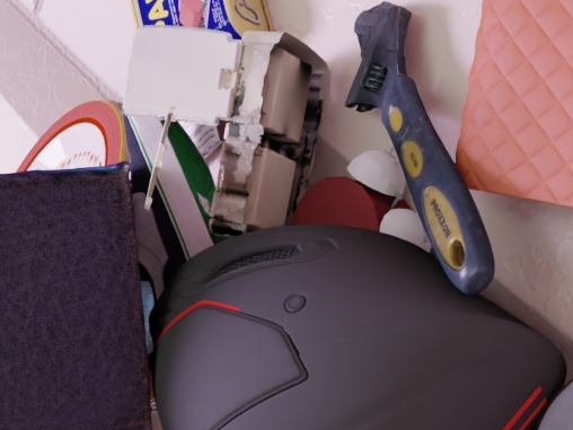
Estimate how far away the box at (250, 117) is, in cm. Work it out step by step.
Edges: (225, 33), (225, 236)
Physical size: about 13.5 cm
Size in the image = 236 - 33 = 203 px
Focal length: about 1040 px
Distance from the camera = focal length * physical size / size in the image = 1040 * 13.5 / 203 = 69.2 cm
